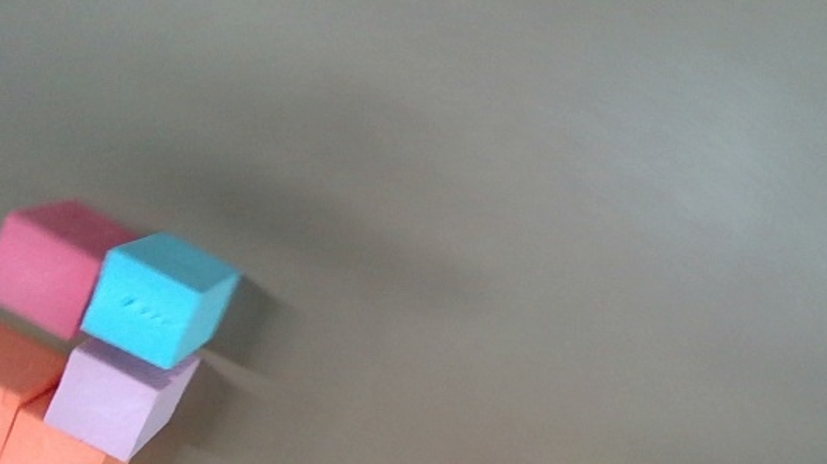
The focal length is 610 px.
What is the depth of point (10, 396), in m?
0.393
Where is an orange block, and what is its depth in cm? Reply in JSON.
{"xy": [42, 460], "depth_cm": 40.5}
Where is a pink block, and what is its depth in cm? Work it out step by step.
Location: (42, 272)
Endpoints: (23, 315), (83, 204)
Size in pixels = sqrt((83 - 23)**2 + (315 - 204)**2) = 126 px
Physical size ~ 8.3 cm
Distance from the camera = focal length * physical size / size in pixels = 610 * 8.3 / 126 = 40.2 cm
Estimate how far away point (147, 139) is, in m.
0.399
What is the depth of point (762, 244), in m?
0.409
